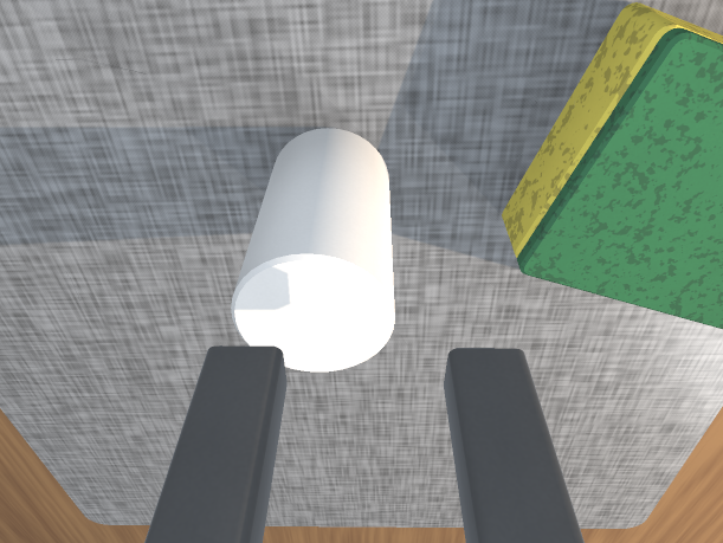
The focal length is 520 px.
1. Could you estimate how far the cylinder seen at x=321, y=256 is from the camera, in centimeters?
The cylinder seen at x=321, y=256 sits about 11.2 centimeters away.
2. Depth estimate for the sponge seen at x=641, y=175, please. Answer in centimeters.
13.6 centimeters, roughly.
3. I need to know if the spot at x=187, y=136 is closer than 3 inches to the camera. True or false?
false
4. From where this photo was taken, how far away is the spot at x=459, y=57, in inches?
The camera is 5.9 inches from the spot at x=459, y=57.
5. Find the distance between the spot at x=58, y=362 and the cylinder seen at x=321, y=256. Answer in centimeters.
Straight line: 18.7 centimeters.
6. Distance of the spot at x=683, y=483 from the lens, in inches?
The depth is 11.6 inches.
